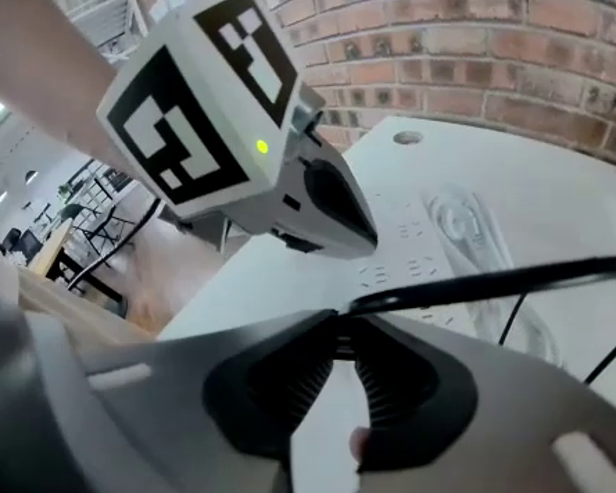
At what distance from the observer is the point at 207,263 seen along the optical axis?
1.509 metres

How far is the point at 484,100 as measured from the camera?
23.2 cm

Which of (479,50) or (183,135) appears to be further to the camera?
(479,50)

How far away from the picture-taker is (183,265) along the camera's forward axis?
5.204 feet

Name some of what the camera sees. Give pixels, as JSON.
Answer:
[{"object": "black lamp cable", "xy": [516, 282]}]

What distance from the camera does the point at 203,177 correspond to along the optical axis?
7.2 cm

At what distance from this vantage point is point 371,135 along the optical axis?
14.64 inches

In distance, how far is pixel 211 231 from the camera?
4.41 inches

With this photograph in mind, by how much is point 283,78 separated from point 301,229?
0.081m

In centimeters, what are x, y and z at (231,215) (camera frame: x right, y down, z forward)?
(-3.4, -1.3, 9.2)

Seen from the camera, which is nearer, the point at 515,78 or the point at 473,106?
the point at 515,78

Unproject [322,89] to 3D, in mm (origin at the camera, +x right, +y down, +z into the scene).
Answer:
(25, -425, 474)

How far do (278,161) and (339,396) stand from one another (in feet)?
0.585

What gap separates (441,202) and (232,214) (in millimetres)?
198

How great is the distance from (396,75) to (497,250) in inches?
15.88

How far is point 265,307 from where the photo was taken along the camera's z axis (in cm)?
23.1

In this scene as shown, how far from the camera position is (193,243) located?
66.82 inches

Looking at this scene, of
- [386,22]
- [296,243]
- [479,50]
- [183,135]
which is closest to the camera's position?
[183,135]
